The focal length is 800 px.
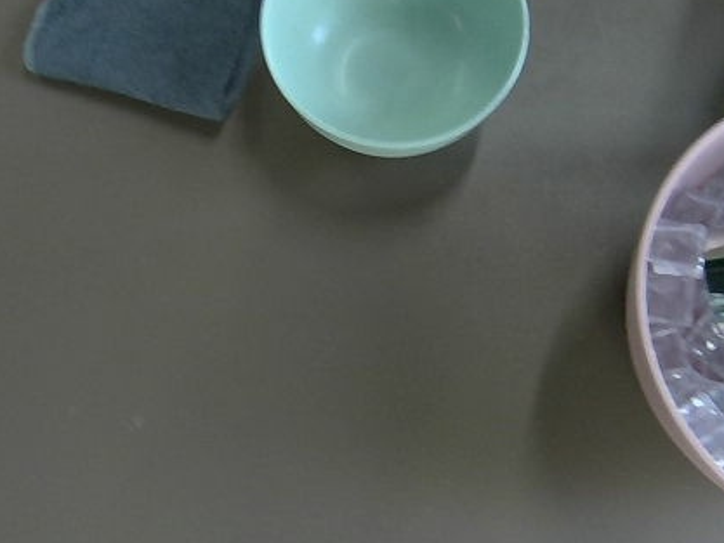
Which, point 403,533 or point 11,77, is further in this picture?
point 11,77

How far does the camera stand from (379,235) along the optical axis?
44.5cm

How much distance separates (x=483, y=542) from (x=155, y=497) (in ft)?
0.564

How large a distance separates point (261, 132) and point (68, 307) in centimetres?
14.5

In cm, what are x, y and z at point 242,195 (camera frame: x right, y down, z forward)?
(-6.7, -4.3, 44.9)

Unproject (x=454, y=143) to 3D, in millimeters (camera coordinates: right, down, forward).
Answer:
(51, -72, 457)

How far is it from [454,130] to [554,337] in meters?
0.122

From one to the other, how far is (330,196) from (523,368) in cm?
14.1

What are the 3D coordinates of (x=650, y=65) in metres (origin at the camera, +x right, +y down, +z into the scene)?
(0.163, -0.117, 0.468)

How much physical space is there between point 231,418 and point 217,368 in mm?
28

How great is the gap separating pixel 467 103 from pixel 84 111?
0.712 feet

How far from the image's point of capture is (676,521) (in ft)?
1.361

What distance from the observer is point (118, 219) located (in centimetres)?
44.5

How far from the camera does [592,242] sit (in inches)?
17.55

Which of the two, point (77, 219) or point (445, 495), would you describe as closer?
point (445, 495)

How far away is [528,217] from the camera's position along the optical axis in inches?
17.63

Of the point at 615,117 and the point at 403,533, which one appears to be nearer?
the point at 403,533

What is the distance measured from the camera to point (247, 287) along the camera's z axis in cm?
43.7

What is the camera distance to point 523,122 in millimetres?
459

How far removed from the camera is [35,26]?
46.1 centimetres

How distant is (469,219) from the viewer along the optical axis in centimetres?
44.7
